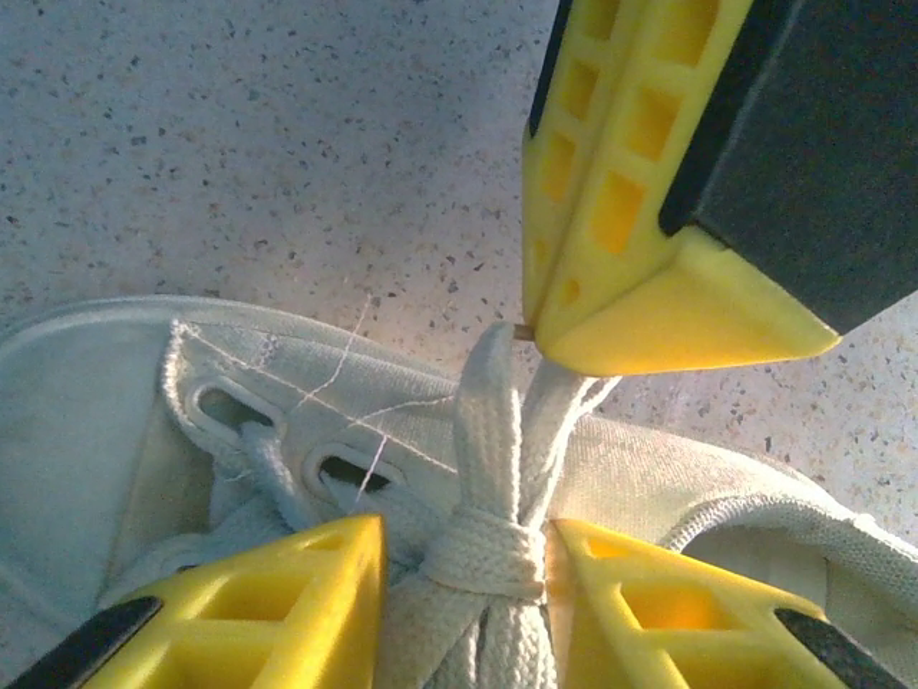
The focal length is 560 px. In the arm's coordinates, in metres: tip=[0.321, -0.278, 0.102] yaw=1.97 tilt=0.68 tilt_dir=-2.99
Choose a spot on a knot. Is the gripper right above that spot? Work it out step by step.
Knot: at (482, 553)
Going straight down, the gripper lands at: (465, 548)
Gap right in the picture ≈ 0.003 m
Gap up in the picture ≈ -0.001 m
Picture right, in the arm's axes = (cos(yaw), sin(yaw)) = (cos(1.97), sin(1.97)) = (-0.389, 0.921)
Picture up, in the arm's axes = (-sin(yaw), cos(yaw)) = (-0.921, -0.389)
Move = gap right × picture right + gap up × picture up = 0.003 × (-0.389, 0.921) + (-0.001) × (-0.921, -0.389) = (0.000, 0.003) m
Target = tip + move = (0.321, -0.278) + (0.000, 0.003) = (0.321, -0.275) m
Length of the move = √(0.000² + 0.003²) = 0.003 m
Lined up (within 0.02 m)? 0.003 < 0.02, so yes
